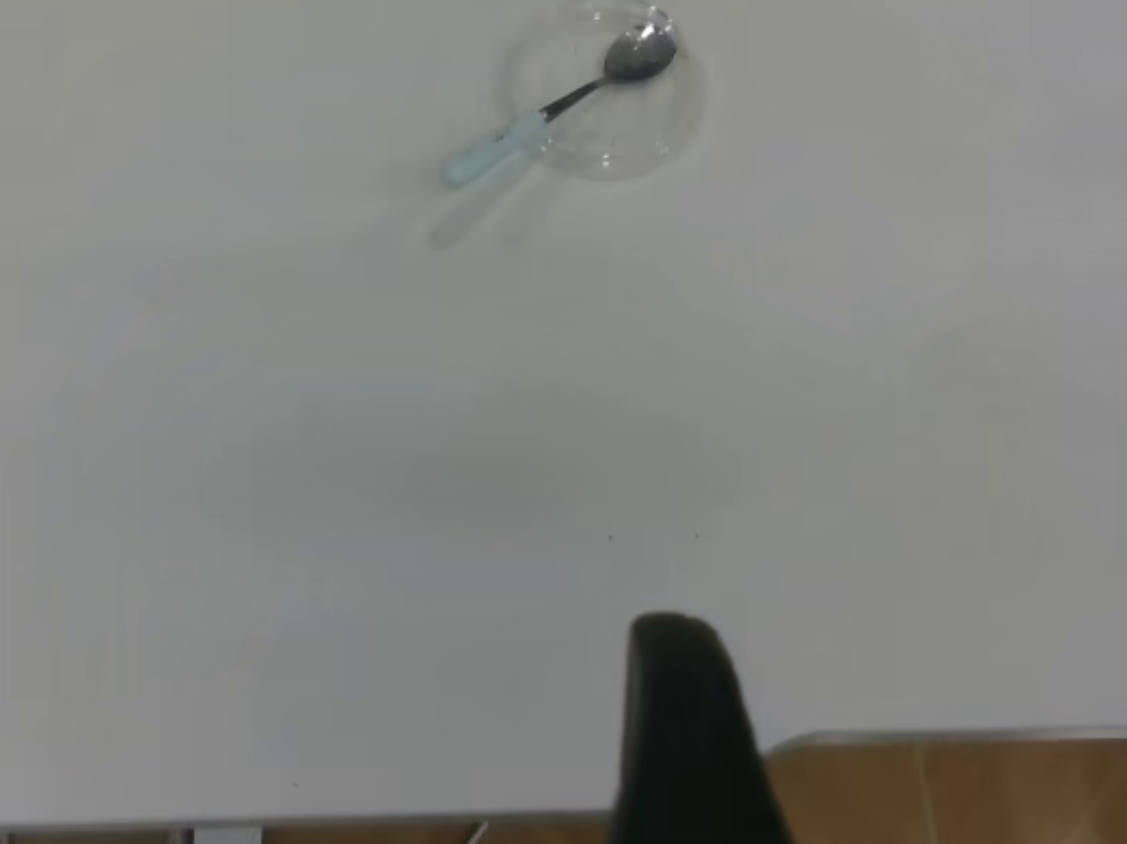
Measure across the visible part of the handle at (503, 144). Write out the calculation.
Physical size ≈ 5.0 cm
Edge pixels: (446, 179), (544, 120)
Apparent size = √((544 - 446)² + (179 - 120)²) = 114 px
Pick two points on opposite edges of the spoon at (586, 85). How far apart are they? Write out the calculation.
Physical size ≈ 12.0 cm
Edge pixels: (442, 168), (672, 36)
Apparent size = √((672 - 442)² + (168 - 36)²) = 265 px
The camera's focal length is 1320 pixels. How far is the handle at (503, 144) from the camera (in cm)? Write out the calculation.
Distance from the camera = focal length · physical size / apparent size = 1320 · 5.0 / 114 = 57.9 cm
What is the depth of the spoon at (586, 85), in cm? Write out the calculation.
Distance from the camera = focal length · physical size / apparent size = 1320 · 12.0 / 265 = 59.8 cm
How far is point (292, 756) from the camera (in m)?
0.46
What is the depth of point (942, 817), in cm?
129.9
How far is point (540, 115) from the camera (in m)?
0.56
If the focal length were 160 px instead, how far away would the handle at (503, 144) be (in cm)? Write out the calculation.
Distance from the camera = focal length · physical size / apparent size = 160 · 5.0 / 114 = 7.0 cm
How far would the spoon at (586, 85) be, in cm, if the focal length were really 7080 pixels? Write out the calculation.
Distance from the camera = focal length · physical size / apparent size = 7080 · 12.0 / 265 = 320.6 cm
